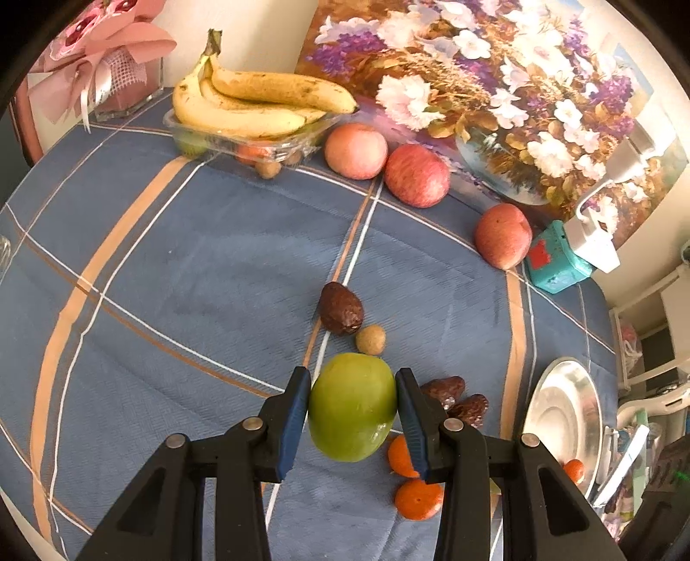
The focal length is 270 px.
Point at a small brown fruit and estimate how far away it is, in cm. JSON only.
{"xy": [341, 310], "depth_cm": 19.1}
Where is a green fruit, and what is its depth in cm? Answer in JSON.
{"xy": [353, 400], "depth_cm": 9.5}
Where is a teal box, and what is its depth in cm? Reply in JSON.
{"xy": [554, 267], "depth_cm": 28.2}
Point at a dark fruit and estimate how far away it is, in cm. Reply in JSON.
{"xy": [446, 390], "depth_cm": 18.6}
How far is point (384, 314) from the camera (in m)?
0.226
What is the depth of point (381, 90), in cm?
24.5
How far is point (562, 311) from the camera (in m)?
0.324
